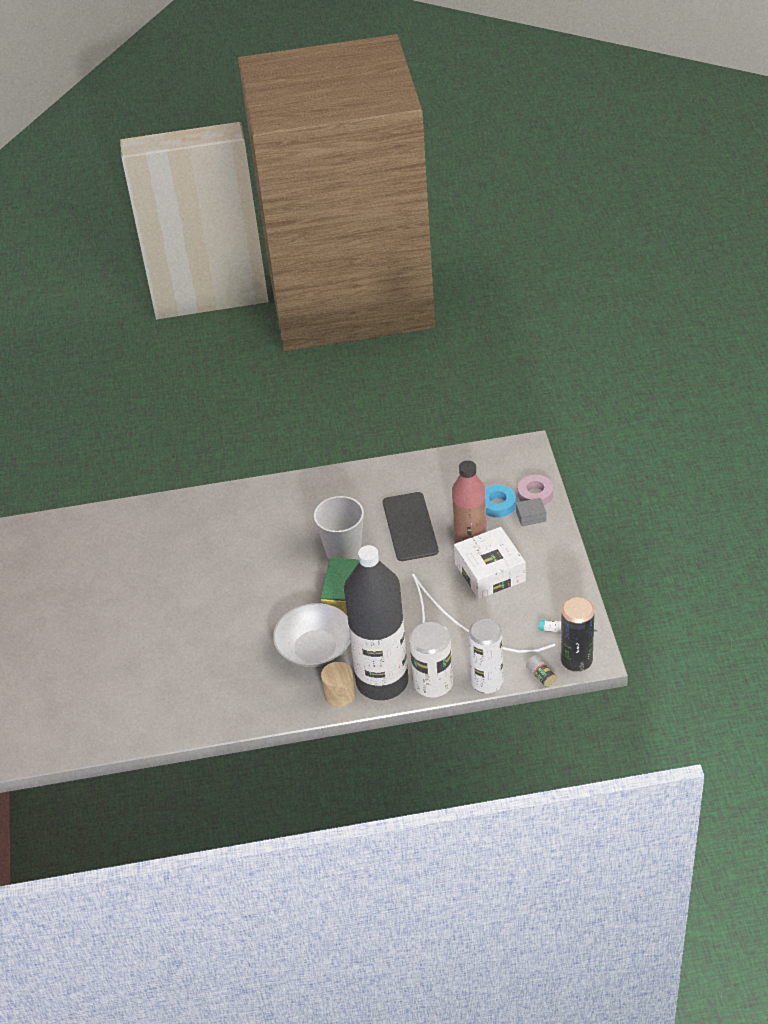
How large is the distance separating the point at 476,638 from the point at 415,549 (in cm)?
35.2

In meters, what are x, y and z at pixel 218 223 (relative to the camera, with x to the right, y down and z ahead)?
(-0.439, -0.766, 4.440)

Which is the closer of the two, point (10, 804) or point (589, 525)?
point (10, 804)

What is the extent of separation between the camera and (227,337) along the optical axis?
4.56m

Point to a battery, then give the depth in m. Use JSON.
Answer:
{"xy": [541, 671], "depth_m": 2.732}

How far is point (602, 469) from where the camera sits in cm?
411.4

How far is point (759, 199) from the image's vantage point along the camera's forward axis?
483.3 centimetres

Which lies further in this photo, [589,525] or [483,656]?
[589,525]

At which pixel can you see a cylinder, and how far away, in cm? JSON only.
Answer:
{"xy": [338, 684], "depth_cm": 270.5}

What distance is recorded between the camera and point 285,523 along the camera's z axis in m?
3.04

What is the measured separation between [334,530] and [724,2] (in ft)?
9.70

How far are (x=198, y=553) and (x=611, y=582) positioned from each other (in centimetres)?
121.5

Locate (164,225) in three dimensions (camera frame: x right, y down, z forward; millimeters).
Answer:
(-580, -757, 4417)

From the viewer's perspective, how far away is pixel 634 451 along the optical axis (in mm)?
4150

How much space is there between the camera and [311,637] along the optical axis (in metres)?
2.84

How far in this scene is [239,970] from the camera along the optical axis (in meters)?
2.53

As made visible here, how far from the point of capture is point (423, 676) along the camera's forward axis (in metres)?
2.70

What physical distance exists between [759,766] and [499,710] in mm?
559

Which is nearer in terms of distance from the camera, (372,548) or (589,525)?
(372,548)
